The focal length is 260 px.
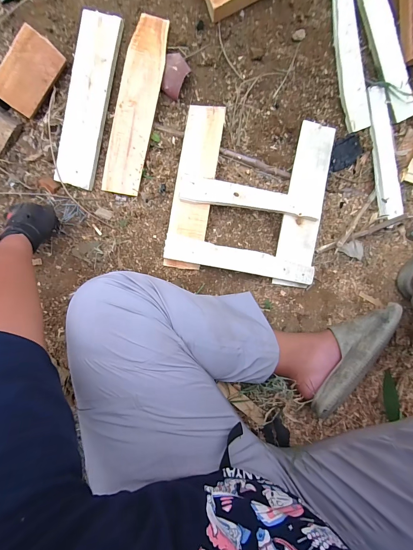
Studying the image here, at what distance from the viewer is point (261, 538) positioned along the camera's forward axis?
0.783 ft

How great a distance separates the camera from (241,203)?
2.016 feet

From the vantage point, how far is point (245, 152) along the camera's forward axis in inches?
26.02

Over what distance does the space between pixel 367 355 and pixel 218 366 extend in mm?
286

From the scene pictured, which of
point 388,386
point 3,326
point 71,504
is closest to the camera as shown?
point 71,504

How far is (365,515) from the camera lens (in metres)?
0.314

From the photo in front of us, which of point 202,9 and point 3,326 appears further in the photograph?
point 202,9

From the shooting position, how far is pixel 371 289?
2.108 feet

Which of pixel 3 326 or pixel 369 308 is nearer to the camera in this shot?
pixel 3 326

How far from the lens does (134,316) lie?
406 millimetres

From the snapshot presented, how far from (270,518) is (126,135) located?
72.3 centimetres

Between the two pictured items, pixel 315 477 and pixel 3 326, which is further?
pixel 315 477

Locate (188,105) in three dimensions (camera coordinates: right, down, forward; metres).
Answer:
(-0.046, -0.421, 0.647)

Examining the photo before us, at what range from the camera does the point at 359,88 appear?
626 mm

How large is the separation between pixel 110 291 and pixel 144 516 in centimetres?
28.3

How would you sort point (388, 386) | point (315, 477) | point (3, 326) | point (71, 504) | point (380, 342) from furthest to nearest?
1. point (388, 386)
2. point (380, 342)
3. point (315, 477)
4. point (3, 326)
5. point (71, 504)

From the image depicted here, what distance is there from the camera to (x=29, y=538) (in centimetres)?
16.5

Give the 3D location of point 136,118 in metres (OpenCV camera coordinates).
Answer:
(-0.165, -0.370, 0.618)

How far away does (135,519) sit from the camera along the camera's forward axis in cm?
20.5

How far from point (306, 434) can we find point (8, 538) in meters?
0.514

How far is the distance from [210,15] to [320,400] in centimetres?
85.4

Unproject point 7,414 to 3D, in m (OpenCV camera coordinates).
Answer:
(-0.181, 0.127, 0.237)

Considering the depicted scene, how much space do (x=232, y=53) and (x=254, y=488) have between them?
2.742ft
